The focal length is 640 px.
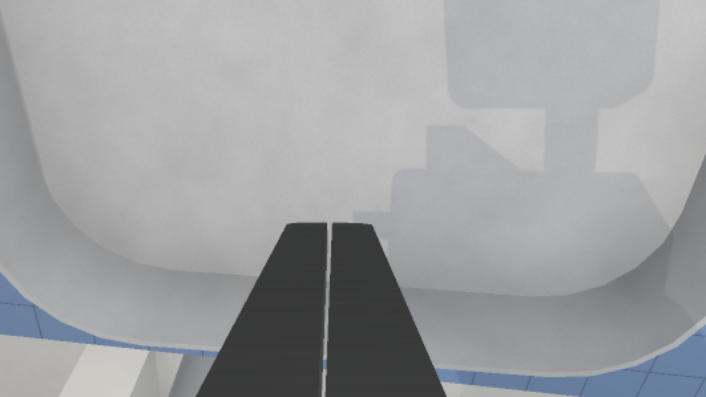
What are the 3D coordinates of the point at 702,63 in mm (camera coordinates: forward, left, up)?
(240, -130, 50)

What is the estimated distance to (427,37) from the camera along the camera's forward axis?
0.790 feet

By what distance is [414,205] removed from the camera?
0.928 feet

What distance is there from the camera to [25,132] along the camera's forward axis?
10.63 inches

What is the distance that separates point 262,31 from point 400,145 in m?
0.07

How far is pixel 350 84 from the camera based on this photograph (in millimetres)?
253

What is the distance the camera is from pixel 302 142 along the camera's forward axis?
26.9 centimetres

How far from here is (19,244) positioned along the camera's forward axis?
0.27m

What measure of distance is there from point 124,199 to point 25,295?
5.7 cm

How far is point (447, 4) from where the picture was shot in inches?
9.20

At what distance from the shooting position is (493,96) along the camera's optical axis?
0.25m

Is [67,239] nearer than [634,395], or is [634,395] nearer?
[67,239]

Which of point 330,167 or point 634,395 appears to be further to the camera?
point 634,395

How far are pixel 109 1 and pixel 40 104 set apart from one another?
0.189ft

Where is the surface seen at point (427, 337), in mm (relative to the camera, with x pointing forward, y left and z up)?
(283, -33, -61)

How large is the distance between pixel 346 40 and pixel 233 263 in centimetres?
12.4
